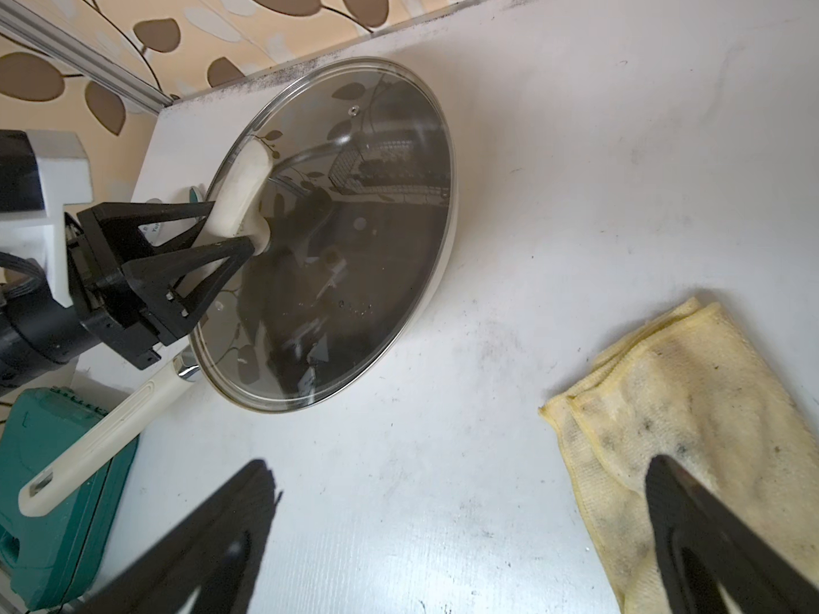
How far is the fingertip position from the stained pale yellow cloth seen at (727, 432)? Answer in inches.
9.2
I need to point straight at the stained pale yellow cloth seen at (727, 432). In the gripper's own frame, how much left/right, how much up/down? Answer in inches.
6.8 to the right and 4.3 down
